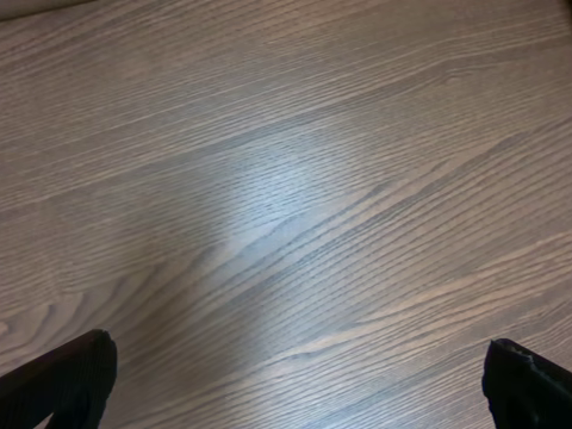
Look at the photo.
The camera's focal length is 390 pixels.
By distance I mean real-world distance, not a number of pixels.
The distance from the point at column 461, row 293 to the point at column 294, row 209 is 0.20 m.
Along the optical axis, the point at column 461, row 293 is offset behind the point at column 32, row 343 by 0.06 m.
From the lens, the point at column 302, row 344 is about 0.37 m away.
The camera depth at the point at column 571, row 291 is 0.42 m.
